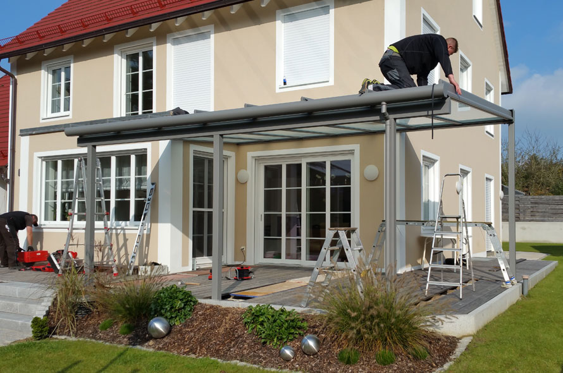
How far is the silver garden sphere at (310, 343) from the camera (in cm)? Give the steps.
Edge pixels: (310, 334), (310, 355)
Real span ≈ 20.2 cm
Apparent span = 355 - 334 = 21 px
Focal length ≈ 550 px
Distance = focal length · real span / apparent span = 550 · 20.2 / 21 = 529.0 cm
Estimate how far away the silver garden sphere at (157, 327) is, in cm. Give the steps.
Edge pixels: (147, 327), (170, 327)
Real span ≈ 25.5 cm
Apparent span = 170 - 147 = 23 px
Distance = focal length · real span / apparent span = 550 · 25.5 / 23 = 609.8 cm
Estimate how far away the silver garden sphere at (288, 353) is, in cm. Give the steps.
Edge pixels: (287, 344), (287, 361)
Real span ≈ 15.6 cm
Apparent span = 361 - 344 = 17 px
Distance = focal length · real span / apparent span = 550 · 15.6 / 17 = 504.7 cm
